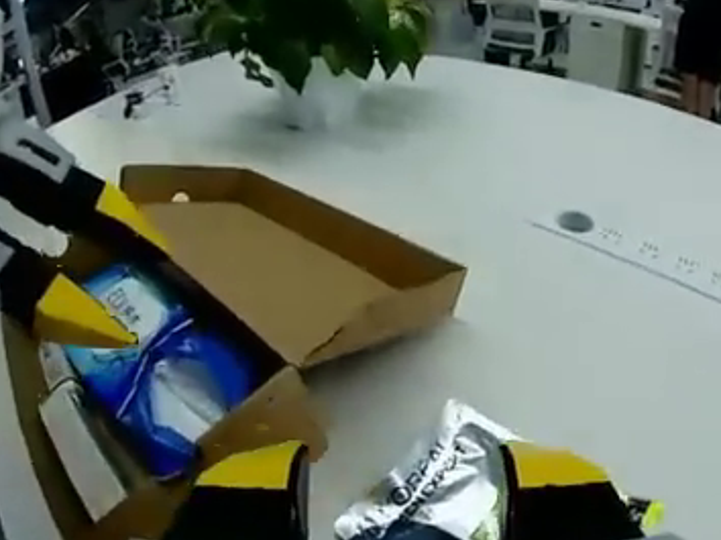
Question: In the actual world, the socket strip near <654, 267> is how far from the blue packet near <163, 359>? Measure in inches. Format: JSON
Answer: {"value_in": 16.8}

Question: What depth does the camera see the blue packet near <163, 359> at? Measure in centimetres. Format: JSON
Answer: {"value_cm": 26.8}

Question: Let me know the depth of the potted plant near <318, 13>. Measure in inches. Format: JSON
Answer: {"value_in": 20.9}

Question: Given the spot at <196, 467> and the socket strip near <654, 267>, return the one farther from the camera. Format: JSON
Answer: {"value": "socket strip near <654, 267>"}

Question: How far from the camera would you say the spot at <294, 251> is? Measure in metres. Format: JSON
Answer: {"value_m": 0.374}

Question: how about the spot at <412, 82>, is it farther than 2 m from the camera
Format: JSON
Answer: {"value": false}

